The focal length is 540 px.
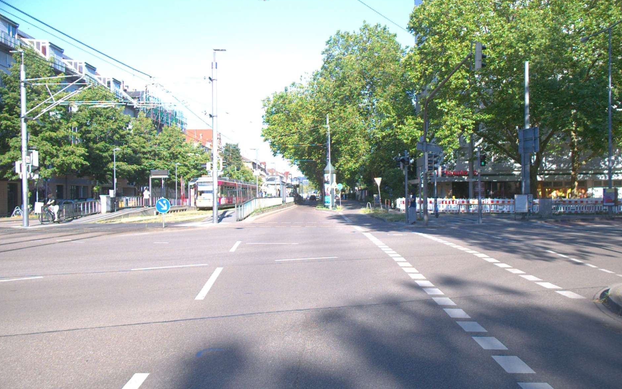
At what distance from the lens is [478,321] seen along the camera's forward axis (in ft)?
20.7

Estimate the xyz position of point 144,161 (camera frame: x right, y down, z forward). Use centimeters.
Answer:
(-2337, -439, 7549)

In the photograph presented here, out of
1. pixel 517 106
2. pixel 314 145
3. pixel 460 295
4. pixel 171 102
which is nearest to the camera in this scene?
pixel 460 295

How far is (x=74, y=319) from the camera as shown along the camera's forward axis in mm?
6345

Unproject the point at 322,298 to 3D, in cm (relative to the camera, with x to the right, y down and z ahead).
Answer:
(16, 138, 748)

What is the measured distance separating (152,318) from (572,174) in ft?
176

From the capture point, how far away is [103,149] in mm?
60334

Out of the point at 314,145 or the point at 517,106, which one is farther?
the point at 314,145

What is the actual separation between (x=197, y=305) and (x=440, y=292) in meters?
3.53

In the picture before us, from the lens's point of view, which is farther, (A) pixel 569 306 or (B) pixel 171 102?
(B) pixel 171 102

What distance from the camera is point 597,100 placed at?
109 ft

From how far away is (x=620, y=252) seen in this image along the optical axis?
12.8 meters

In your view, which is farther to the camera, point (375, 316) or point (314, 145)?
point (314, 145)

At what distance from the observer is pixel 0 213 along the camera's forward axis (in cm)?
5054

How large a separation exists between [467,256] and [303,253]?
3709mm

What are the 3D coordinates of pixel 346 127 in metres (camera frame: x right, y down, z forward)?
(4.10, -7.29, 61.48)

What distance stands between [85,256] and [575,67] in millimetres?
34326

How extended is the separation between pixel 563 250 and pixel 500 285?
5458 mm

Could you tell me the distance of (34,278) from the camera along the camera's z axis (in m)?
9.19

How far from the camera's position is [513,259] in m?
11.4

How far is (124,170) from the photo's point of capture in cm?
6318

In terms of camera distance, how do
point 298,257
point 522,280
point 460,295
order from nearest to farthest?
point 460,295
point 522,280
point 298,257

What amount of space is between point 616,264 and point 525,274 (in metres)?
2.73
